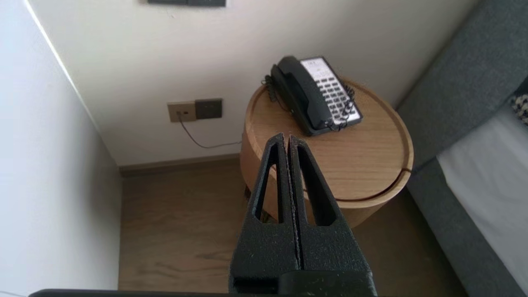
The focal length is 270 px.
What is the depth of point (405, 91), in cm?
113.5
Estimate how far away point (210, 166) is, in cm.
118.4
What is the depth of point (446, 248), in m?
0.999
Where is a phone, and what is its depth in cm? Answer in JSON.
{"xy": [318, 97], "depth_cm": 58.7}
